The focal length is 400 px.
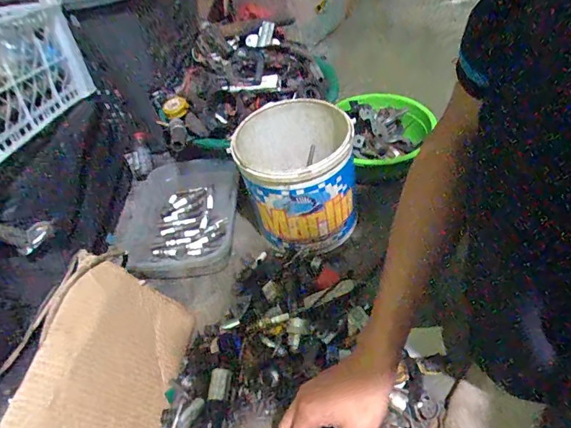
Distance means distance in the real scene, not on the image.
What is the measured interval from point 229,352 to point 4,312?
0.254 metres

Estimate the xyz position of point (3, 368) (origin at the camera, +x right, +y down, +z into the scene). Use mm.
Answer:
(-289, 160, 437)

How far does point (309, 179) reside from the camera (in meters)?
0.534

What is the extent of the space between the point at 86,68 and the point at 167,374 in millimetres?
542

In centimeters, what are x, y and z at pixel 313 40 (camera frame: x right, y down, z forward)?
(7.7, -46.2, 106.3)

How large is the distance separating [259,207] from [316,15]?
737 millimetres

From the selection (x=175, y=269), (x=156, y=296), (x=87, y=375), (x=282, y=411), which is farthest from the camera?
(x=175, y=269)

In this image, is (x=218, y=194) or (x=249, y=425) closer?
(x=249, y=425)

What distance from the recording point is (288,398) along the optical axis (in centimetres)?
51.3

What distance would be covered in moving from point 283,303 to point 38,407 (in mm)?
296

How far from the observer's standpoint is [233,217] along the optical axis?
0.721m

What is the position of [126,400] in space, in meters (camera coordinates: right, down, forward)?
(-0.185, 0.220, 0.485)

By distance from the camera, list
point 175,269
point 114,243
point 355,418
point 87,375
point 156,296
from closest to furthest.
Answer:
point 355,418
point 87,375
point 156,296
point 175,269
point 114,243

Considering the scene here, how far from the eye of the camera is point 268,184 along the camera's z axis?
54.3cm

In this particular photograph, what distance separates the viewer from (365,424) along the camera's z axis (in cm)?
36.2

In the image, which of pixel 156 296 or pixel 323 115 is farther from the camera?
pixel 323 115

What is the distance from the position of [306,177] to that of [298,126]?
0.564 ft

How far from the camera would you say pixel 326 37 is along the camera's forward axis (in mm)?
1170

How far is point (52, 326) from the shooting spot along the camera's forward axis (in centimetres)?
45.6

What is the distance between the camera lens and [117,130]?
0.791 metres

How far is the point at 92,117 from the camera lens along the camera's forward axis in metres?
0.724

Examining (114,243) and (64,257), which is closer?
(64,257)

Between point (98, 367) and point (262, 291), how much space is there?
0.753 ft
